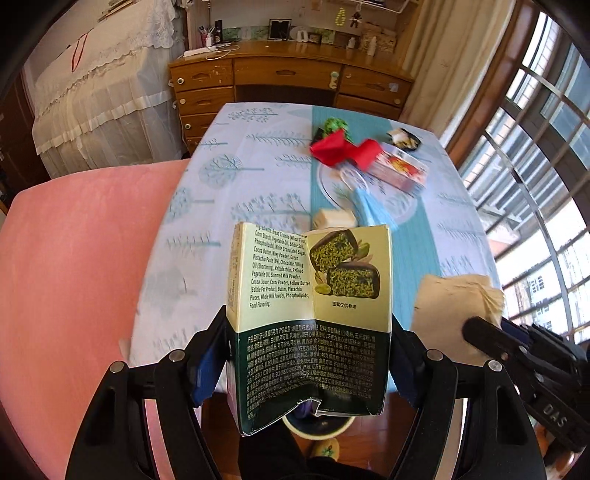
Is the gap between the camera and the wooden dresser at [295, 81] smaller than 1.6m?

yes

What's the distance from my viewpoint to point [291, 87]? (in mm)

approximately 890mm

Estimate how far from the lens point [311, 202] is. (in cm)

approximately 38.7cm

